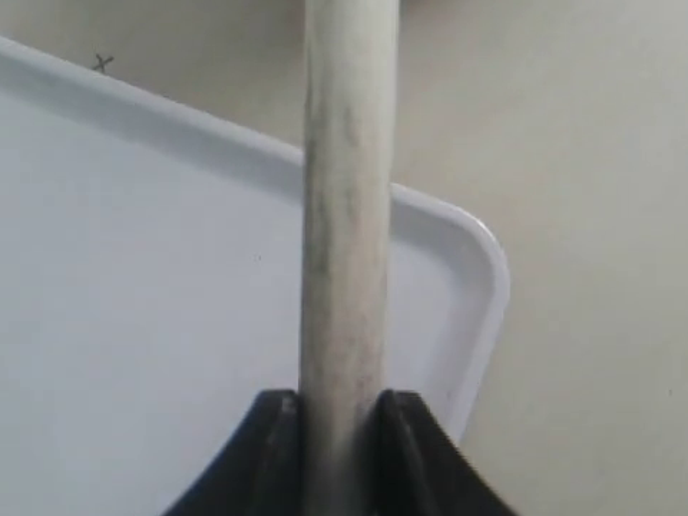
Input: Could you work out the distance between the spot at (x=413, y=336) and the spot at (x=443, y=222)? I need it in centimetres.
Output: 4.5 centimetres
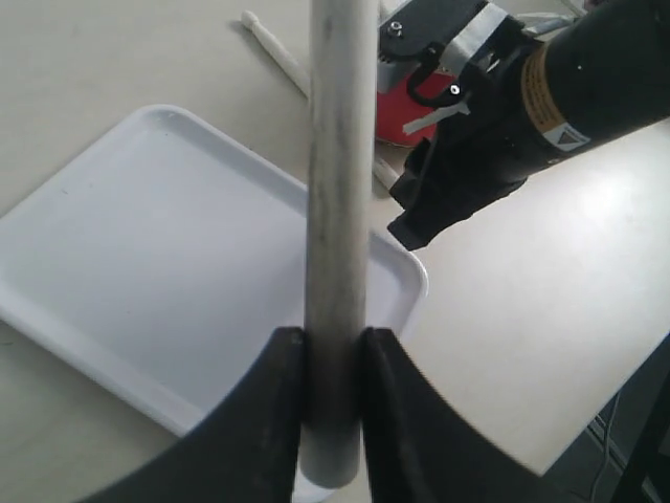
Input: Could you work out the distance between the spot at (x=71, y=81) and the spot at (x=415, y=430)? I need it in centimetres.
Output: 42.0 centimetres
